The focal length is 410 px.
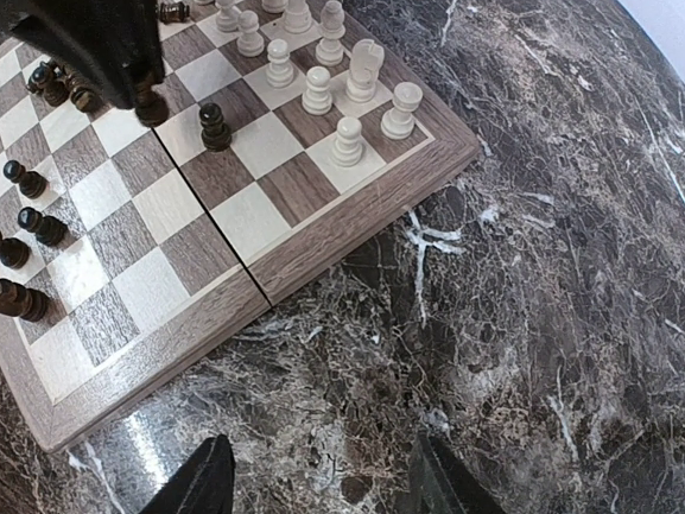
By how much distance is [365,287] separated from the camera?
0.212 m

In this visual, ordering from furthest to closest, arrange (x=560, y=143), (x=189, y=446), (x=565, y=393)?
1. (x=560, y=143)
2. (x=565, y=393)
3. (x=189, y=446)

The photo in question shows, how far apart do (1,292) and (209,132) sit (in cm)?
12.4

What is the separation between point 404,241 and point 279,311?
77 mm

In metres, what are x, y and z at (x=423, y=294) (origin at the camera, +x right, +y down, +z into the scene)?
(0.043, 0.020, 0.214)

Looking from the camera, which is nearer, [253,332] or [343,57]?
[253,332]

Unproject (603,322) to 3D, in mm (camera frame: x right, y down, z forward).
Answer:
(166, 42, 221)

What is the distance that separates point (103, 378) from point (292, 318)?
0.099m

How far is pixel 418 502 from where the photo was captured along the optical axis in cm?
18.5

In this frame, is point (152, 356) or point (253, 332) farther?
point (253, 332)

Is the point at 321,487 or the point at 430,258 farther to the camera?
the point at 430,258

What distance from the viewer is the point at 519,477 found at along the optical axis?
0.631ft

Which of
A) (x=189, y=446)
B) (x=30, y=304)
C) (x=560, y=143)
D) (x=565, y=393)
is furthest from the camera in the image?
(x=560, y=143)

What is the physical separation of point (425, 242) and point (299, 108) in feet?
0.328

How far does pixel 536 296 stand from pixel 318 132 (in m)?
0.154

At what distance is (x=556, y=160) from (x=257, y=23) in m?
0.209

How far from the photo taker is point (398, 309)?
21.1 centimetres

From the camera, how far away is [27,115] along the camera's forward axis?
0.632 ft

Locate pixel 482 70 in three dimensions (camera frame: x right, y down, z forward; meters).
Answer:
(0.102, -0.133, 0.261)

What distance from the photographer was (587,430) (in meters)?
0.202

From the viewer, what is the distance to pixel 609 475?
0.641 feet

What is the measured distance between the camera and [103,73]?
12.3 centimetres

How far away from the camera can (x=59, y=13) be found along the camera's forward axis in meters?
0.090
